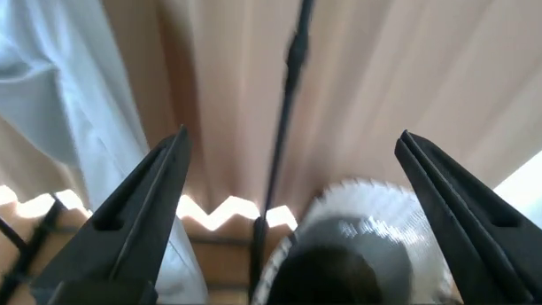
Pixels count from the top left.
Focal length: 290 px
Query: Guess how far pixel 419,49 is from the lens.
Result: It's about 62.1 centimetres away.
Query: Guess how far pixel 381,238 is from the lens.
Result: It's about 84.7 centimetres away.
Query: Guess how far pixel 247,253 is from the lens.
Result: It's about 101.5 centimetres away.
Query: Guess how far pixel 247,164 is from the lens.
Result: It's about 96.4 centimetres away.
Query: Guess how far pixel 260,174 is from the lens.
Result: It's about 100.2 centimetres away.
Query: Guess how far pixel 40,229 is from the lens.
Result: It's about 96.5 centimetres away.
